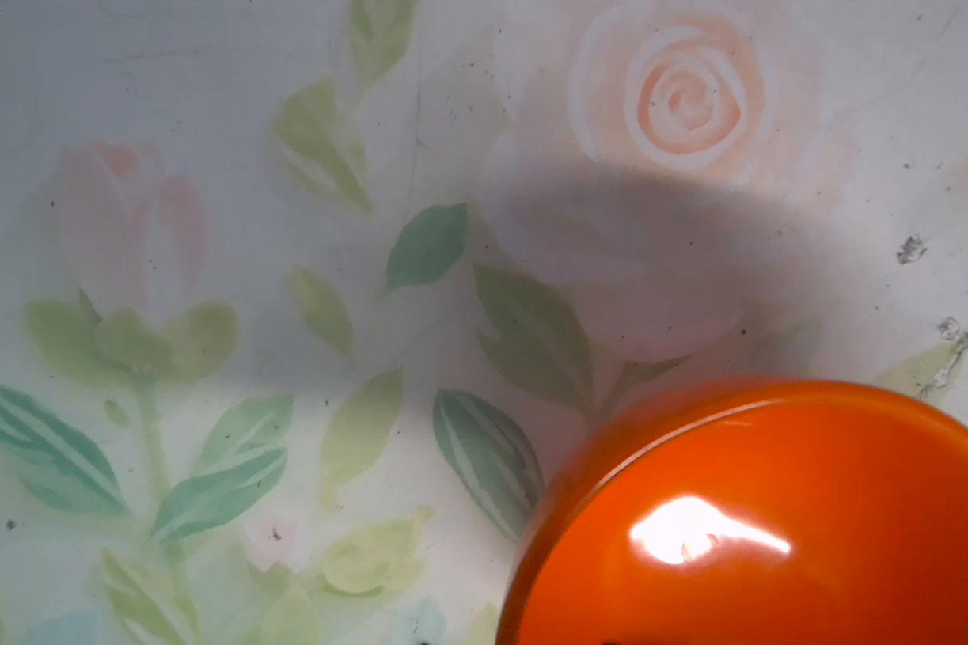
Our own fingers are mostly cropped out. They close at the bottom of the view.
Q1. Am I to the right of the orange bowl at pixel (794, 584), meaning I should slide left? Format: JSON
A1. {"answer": false}

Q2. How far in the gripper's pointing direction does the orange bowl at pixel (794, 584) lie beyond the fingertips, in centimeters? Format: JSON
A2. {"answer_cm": 3.2}

